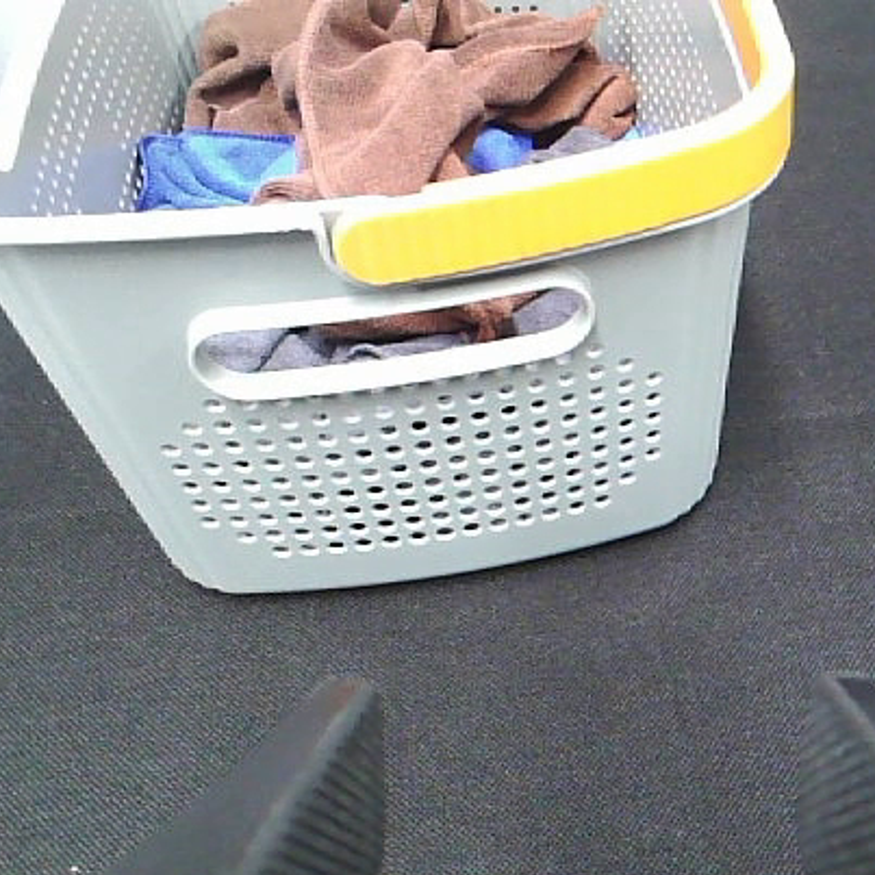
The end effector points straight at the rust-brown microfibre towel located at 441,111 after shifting 54 mm left and 54 mm up.
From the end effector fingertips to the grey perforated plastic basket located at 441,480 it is 268 mm.
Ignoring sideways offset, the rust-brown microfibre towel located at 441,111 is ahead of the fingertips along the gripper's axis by 358 mm.
